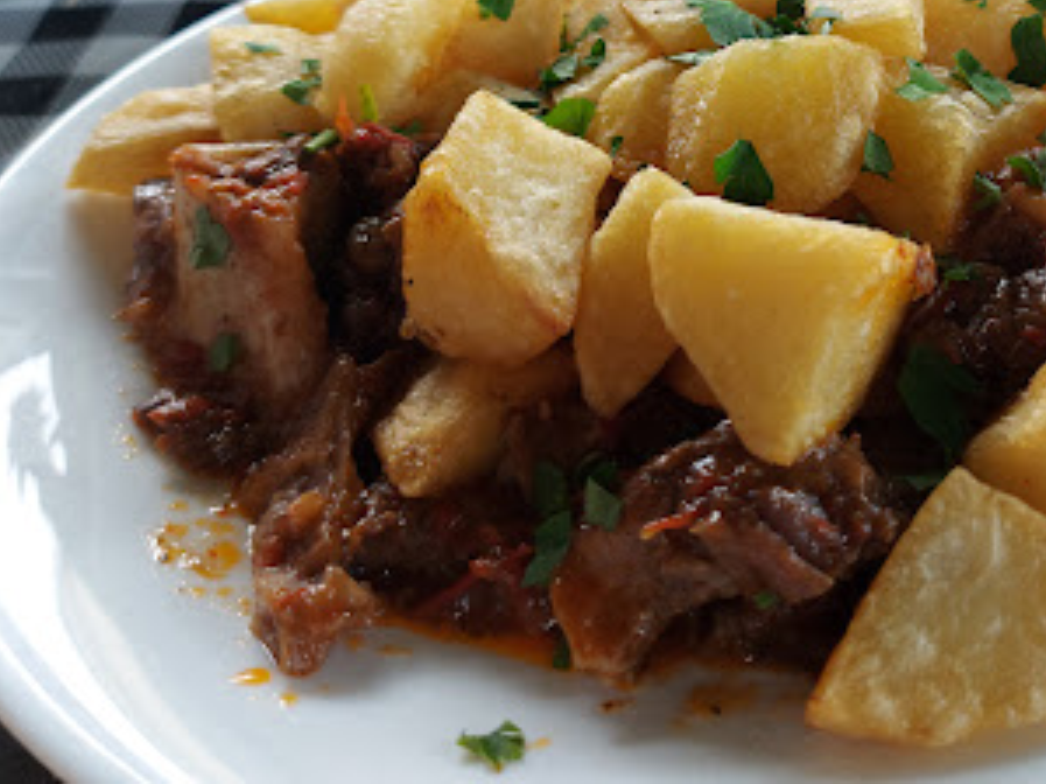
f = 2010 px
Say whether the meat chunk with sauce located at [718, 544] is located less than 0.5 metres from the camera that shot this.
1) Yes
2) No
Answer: 1
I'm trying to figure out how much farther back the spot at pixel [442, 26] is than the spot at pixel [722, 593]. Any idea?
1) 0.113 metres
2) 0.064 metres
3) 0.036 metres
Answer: 2
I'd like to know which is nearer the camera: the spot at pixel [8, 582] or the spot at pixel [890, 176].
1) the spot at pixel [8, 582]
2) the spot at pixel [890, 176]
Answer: 1
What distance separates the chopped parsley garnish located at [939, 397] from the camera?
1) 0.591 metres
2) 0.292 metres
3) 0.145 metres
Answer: 2
